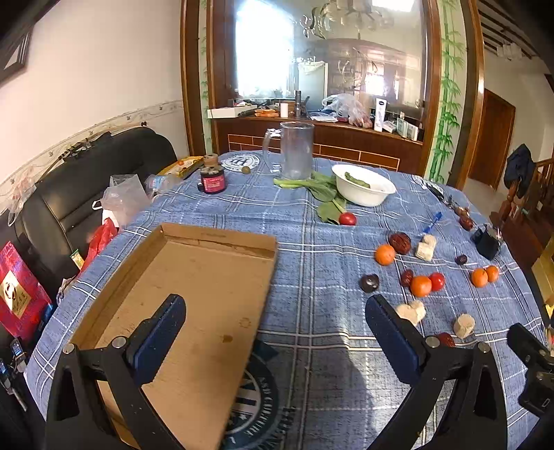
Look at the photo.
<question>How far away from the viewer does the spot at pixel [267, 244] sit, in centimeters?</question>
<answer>It's roughly 29.8 centimeters from the lens.</answer>
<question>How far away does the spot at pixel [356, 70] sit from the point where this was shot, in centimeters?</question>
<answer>I'd estimate 80.9 centimeters.</answer>
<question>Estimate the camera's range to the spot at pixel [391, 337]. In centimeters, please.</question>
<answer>7.5 centimeters.</answer>
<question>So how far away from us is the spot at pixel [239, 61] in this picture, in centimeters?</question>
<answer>Looks like 106.5 centimeters.</answer>
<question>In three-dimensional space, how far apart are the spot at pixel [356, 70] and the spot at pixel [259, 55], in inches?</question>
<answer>It comes to 24.6 inches.</answer>
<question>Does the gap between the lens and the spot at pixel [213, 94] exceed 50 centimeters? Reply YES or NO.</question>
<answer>YES</answer>
